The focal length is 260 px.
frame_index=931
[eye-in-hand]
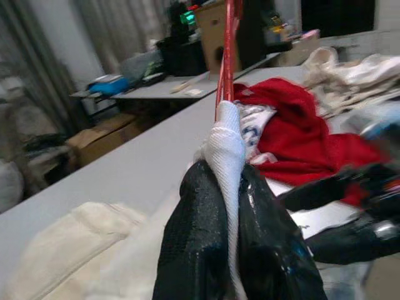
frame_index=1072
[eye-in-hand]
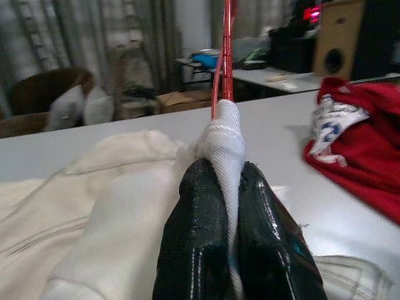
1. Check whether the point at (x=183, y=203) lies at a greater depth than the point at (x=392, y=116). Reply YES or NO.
NO
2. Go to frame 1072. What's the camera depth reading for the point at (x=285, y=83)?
1182 mm
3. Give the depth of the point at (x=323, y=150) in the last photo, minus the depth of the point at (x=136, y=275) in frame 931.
213 mm
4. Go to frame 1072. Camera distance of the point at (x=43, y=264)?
205 mm
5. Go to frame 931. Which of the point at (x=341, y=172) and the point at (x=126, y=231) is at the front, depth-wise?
The point at (x=341, y=172)
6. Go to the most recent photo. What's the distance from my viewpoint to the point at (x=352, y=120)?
471 mm
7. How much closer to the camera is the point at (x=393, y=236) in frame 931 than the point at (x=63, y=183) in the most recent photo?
121 mm
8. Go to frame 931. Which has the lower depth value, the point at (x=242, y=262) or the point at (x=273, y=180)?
The point at (x=242, y=262)
